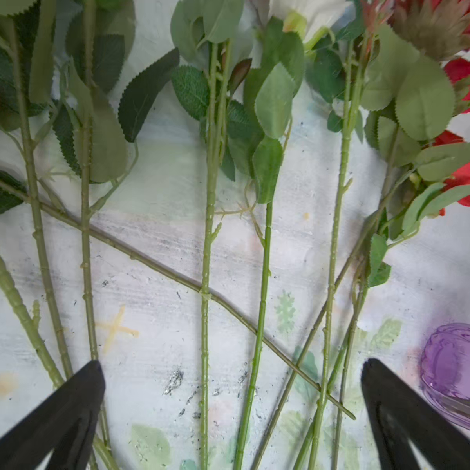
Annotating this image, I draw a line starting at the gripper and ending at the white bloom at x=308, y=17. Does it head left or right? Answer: Right.
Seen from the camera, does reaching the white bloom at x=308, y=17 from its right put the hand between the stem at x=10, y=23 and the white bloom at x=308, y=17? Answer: No.
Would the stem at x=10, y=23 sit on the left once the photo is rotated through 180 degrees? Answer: No.
